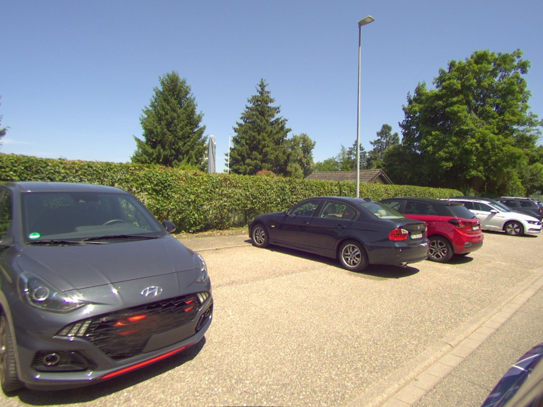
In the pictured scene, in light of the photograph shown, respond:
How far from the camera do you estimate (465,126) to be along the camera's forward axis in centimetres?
2955

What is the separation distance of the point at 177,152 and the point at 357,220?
2720cm

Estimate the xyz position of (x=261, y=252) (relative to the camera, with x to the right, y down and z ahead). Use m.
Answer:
(-0.24, 1.12, 8.00)

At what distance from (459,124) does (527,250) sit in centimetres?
2341

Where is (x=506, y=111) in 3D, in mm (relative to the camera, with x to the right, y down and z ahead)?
(20407, -7701, 30431)

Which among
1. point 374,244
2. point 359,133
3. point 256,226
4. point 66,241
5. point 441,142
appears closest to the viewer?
point 66,241

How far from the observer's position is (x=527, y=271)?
25.5 feet

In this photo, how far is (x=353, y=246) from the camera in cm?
682

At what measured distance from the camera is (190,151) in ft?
98.8

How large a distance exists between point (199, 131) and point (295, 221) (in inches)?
1045

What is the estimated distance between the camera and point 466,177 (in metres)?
34.6

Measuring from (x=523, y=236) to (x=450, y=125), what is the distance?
68.8ft

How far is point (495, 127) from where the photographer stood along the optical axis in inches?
1158

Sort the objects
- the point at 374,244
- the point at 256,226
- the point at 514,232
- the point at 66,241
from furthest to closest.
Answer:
the point at 514,232 → the point at 256,226 → the point at 374,244 → the point at 66,241

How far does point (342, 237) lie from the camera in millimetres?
6875

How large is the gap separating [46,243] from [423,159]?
38.7 m

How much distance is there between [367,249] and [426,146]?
3069 centimetres

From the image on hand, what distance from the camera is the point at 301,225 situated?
770cm

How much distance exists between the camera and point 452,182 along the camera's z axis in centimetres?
3400

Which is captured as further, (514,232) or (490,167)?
(490,167)

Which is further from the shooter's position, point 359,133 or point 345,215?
point 359,133

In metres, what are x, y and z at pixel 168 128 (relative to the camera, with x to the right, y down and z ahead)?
(-9.90, -7.00, 31.86)

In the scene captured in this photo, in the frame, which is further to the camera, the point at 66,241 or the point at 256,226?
the point at 256,226
